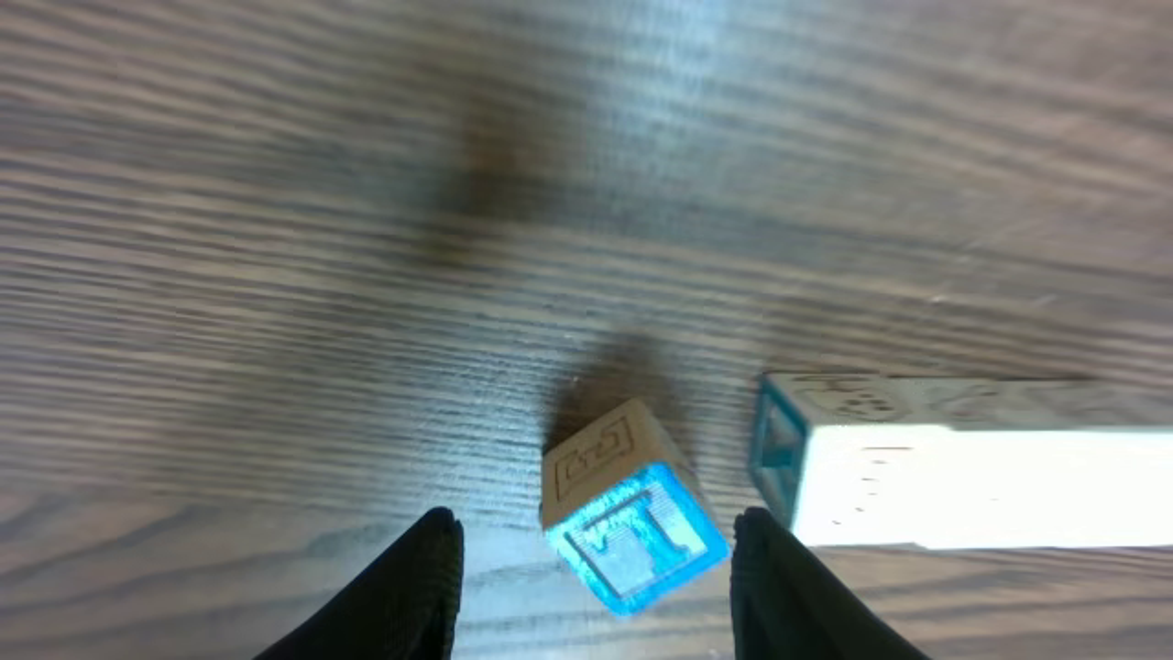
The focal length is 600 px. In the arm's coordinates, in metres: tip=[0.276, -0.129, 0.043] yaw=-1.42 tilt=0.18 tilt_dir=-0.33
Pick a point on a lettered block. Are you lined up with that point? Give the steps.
Lettered block: at (633, 532)
Spot straight below the gripper: (567, 404)
Offset right in the image: about 0.012 m
Offset up in the image: about -0.015 m
Image right, in the arm's axes = (cos(yaw), sin(yaw)) = (cos(-1.42), sin(-1.42)) = (0.150, -0.989)
Image up, in the arm's axes = (-sin(yaw), cos(yaw)) = (0.989, 0.150)
Move = offset right * image right + offset up * image up = 0.012 * (0.150, -0.989) + (-0.015) * (0.989, 0.150) = (-0.013, -0.014) m
Target = tip + move = (0.276, -0.129) + (-0.013, -0.014) = (0.263, -0.143) m
Distance to move = sqrt((-0.013)^2 + (-0.014)^2) = 0.019 m
Lined up (within 0.02 m)? 0.019 < 0.02, so yes
